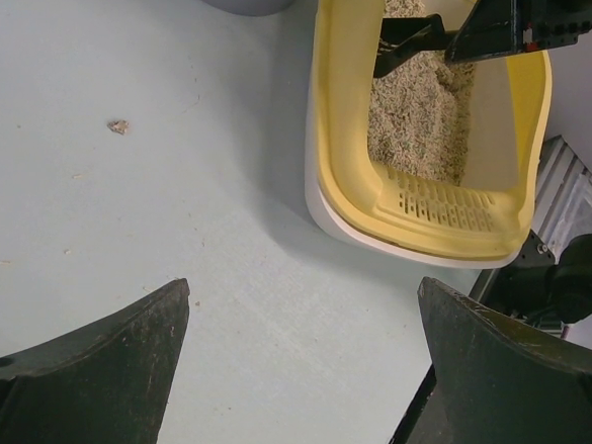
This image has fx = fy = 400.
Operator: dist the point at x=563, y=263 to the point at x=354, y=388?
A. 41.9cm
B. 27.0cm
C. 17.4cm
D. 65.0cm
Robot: B. 27.0cm
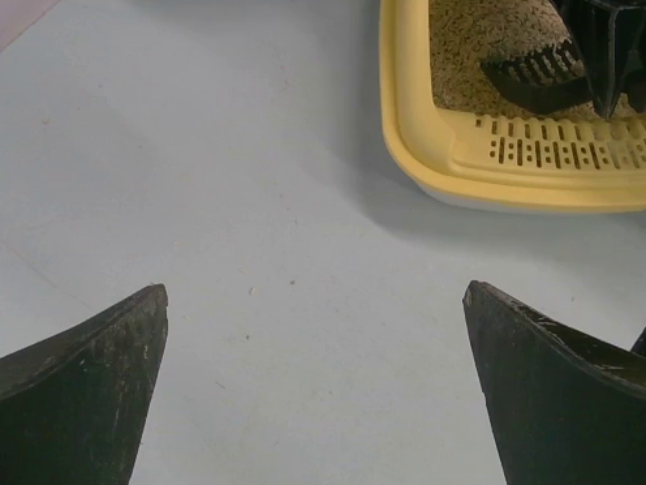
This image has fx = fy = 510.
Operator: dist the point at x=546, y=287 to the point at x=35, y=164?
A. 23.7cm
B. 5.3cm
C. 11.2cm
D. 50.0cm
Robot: D. 50.0cm
